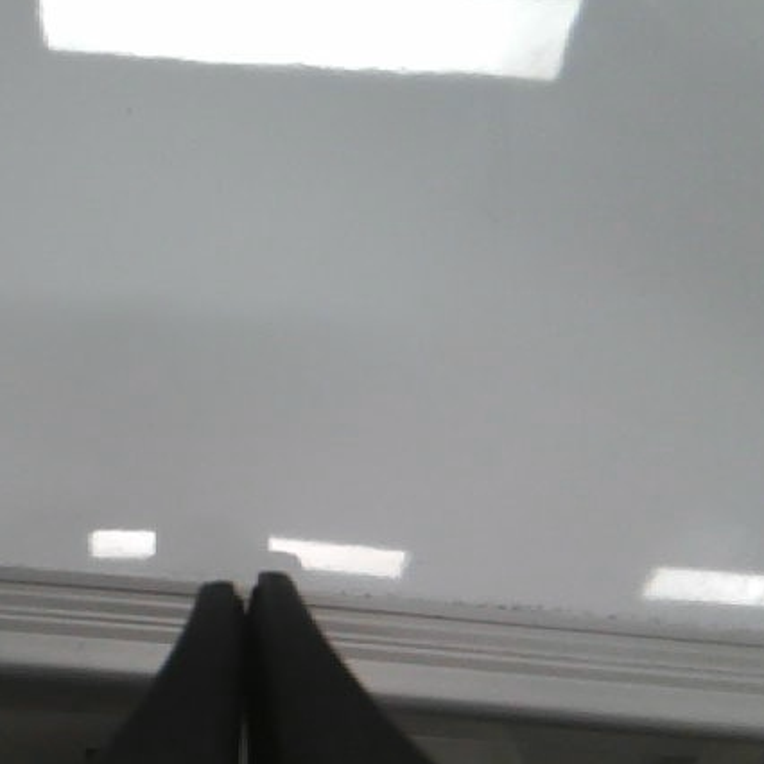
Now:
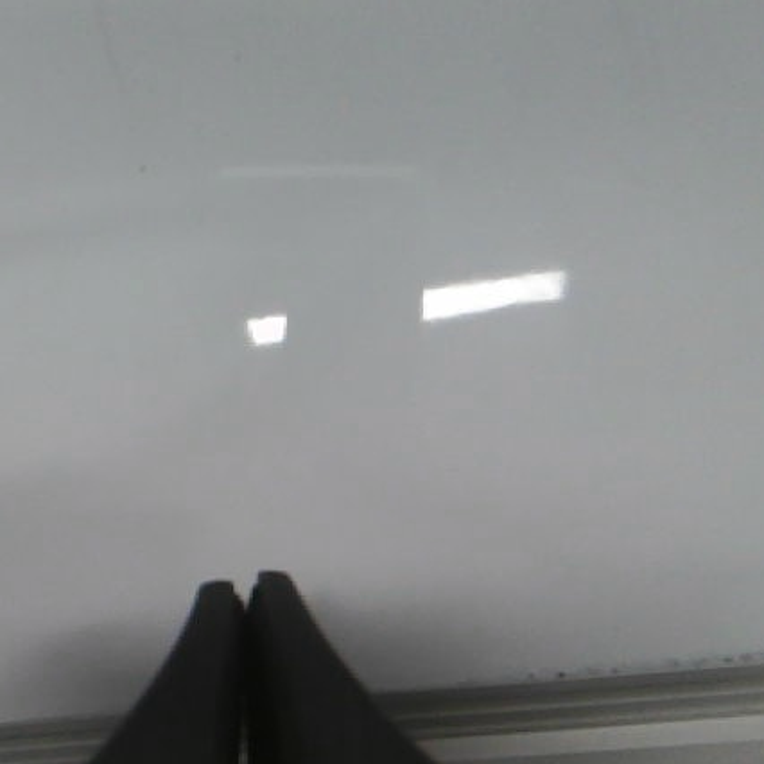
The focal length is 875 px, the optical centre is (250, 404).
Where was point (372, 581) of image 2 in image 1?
[224, 509]
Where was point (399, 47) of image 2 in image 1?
[337, 93]
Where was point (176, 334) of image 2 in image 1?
[114, 257]
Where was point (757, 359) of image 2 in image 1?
[555, 388]
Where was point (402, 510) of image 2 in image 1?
[264, 450]
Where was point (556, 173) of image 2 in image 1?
[432, 211]
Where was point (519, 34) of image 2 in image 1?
[422, 109]
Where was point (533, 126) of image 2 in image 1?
[421, 174]
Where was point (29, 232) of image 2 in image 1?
[16, 145]
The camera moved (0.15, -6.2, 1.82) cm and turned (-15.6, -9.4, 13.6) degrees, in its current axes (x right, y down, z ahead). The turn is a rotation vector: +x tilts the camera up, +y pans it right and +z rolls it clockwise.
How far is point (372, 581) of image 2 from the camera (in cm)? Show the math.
Same point in image 1: (224, 509)
Lens distortion: small
Without the rotation = (224, 509) rotated by (15.6, 9.4, -13.6) degrees = (365, 257)
Shift in y = 257 − 581 = -324 px
Pixels from centre = 257 − 404 = -147 px
Depth = (focal length × move down − pixels from centre × move ahead) ÷ shift = (875 × (-6.2) − (-147) × 1.82) ÷ (-324) = (-5425 − (-267.54)) ÷ (-324) = -5157.46 ÷ (-324) = 15.9 cm
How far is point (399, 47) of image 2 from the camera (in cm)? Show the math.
Same point in image 1: (337, 93)
Lens distortion: small
Without the rotation = (337, 93) rotated by (15.6, 9.4, -13.6) degrees = (388, -257)
Shift in y = -257 − 47 = -304 px
Pixels from centre = -257 − 404 = -661 px
Depth = (focal length × move down − pixels from centre × move ahead) ÷ shift = (875 × (-6.2) − (-661) × 1.82) ÷ (-304) = (-5425 − (-1203.02)) ÷ (-304) = -4221.98 ÷ (-304) = 13.9 cm
